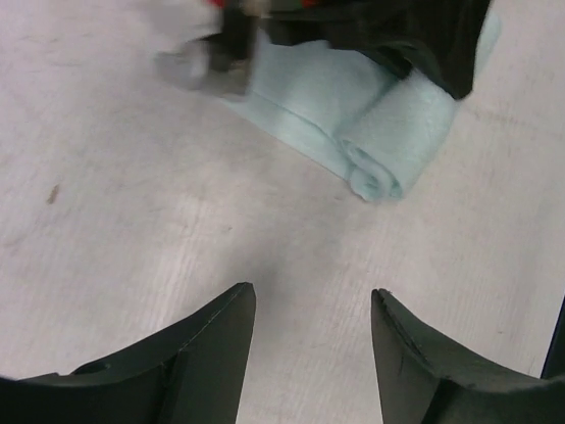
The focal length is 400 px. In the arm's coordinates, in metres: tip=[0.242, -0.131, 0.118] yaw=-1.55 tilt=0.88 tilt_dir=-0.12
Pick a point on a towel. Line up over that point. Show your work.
Towel: pixel (372, 127)
Where the gripper would land: (291, 273)
Error right in the picture ≈ 0.048 m
Error up in the picture ≈ 0.091 m
Picture right, in the arm's axes = (cos(yaw), sin(yaw)) = (cos(-1.55), sin(-1.55)) = (0.021, -1.000)
Picture up, in the arm's axes = (-sin(yaw), cos(yaw)) = (1.000, 0.021)
Move = error right × picture right + error up × picture up = 0.048 × (0.021, -1.000) + 0.091 × (1.000, 0.021) = (0.092, -0.046) m
Goal = tip + move = (0.242, -0.131) + (0.092, -0.046) = (0.334, -0.177) m
Length of the move = √(0.092² + (-0.046)²) = 0.103 m
Lined up already (within 0.02 m)? 0.103 ≥ 0.02, so no
